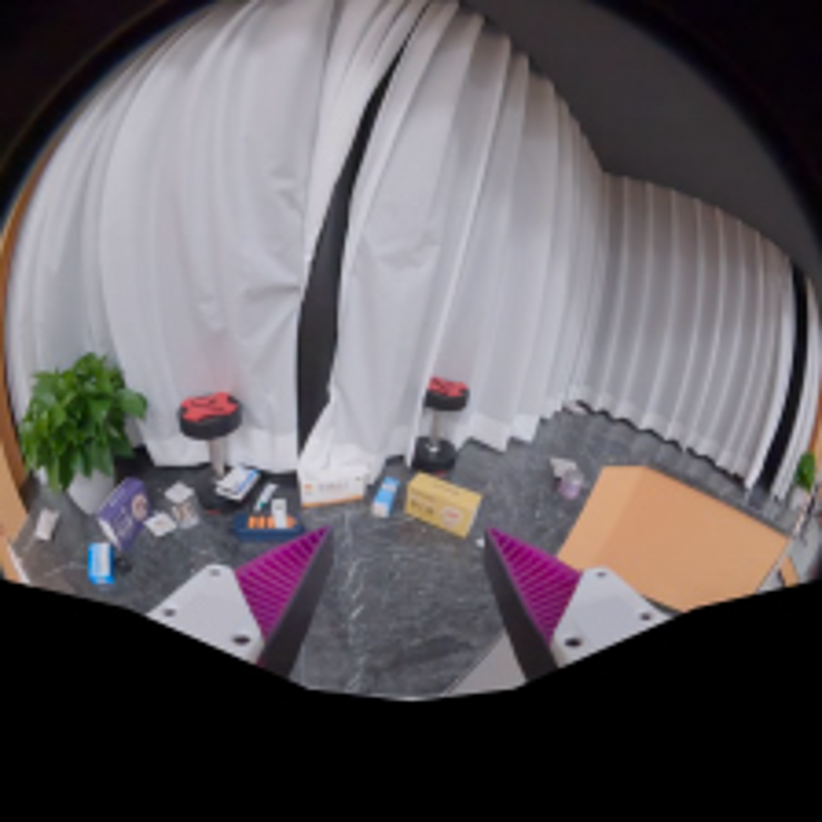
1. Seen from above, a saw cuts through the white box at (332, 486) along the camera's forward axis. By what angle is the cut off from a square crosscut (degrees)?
26
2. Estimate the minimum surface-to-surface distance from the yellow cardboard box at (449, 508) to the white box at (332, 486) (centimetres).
11.0
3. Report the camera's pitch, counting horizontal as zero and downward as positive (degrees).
23
